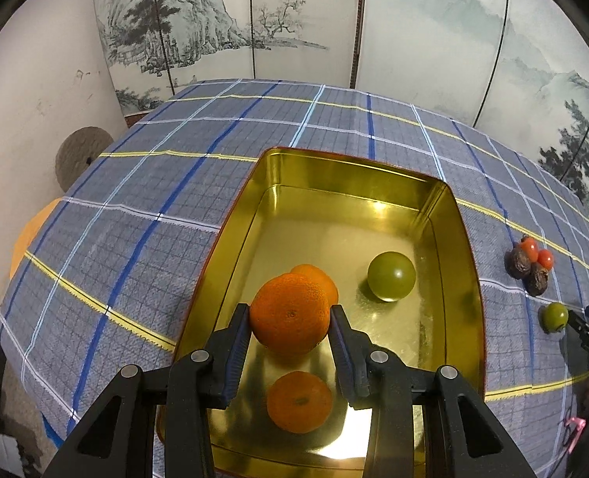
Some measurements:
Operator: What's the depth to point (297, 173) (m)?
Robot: Its depth is about 0.222 m.
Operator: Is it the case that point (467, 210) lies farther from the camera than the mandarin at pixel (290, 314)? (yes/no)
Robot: yes
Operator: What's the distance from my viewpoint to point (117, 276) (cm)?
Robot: It's about 17.6 cm away.
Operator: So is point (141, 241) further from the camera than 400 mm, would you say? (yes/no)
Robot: no
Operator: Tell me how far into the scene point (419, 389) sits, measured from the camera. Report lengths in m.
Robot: Its depth is about 0.060 m.
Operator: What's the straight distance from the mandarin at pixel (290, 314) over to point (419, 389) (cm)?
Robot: 6.2 cm or so.
